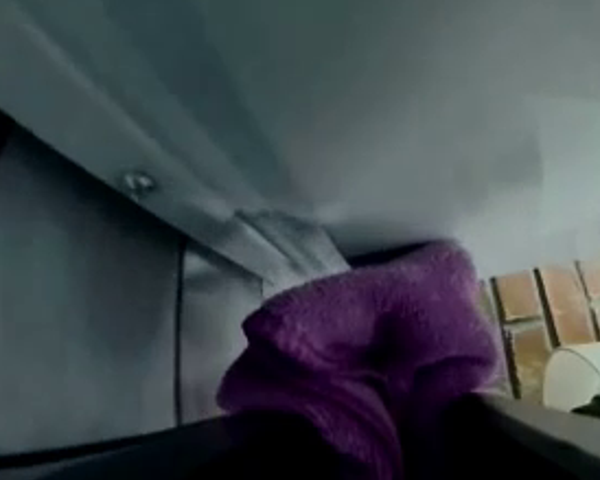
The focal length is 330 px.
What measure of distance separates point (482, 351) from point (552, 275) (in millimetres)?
348

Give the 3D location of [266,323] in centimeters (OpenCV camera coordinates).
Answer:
(-0.9, 2.1, 8.4)

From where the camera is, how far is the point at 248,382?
0.09m

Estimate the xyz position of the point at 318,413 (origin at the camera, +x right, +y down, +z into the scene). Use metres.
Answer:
(0.003, 0.043, 0.079)

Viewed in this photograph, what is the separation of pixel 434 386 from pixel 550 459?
0.128ft

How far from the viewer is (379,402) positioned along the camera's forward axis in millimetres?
82

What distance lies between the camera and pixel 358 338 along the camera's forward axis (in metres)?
0.09

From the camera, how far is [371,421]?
0.256 ft

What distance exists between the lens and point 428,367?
8.3 cm

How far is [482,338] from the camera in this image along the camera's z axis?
0.08 m

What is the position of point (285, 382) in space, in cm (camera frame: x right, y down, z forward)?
(-0.5, 3.7, 8.4)

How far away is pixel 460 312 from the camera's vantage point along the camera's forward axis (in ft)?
0.28

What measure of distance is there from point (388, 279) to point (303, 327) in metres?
0.03

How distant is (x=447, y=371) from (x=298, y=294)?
0.05 metres

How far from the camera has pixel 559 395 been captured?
0.756ft

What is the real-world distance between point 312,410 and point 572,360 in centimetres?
26.9

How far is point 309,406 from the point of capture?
7.9 centimetres
